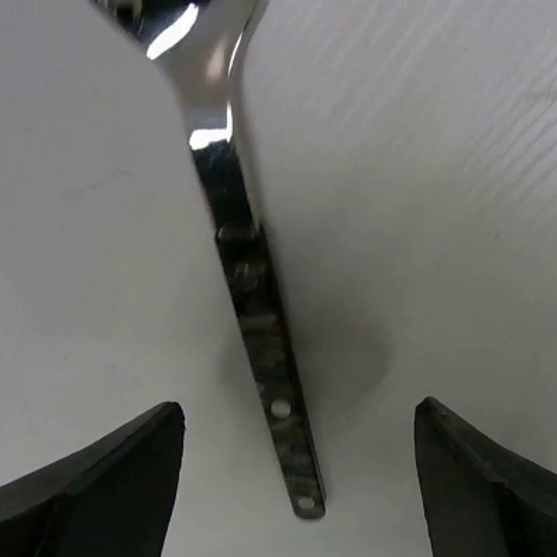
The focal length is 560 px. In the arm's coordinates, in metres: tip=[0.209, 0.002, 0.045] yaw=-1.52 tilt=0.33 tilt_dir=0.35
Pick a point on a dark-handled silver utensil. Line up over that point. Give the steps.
Dark-handled silver utensil: pixel (265, 339)
Going straight down, the gripper lands at: (308, 360)
Gap right in the image ≈ -0.011 m
Gap up in the image ≈ 0.012 m
Image right, in the arm's axes = (cos(yaw), sin(yaw)) = (cos(-1.52), sin(-1.52)) = (0.051, -0.999)
Image up, in the arm's axes = (-sin(yaw), cos(yaw)) = (0.999, 0.051)
Move = gap right × image right + gap up × image up = -0.011 × (0.051, -0.999) + 0.012 × (0.999, 0.051) = (0.011, 0.012) m
Target = tip + move = (0.209, 0.002) + (0.011, 0.012) = (0.220, 0.014) m
Length of the move = √(0.011² + 0.012²) = 0.016 m
Lined up to begin with (within 0.02 m)? 0.016 < 0.02, so yes
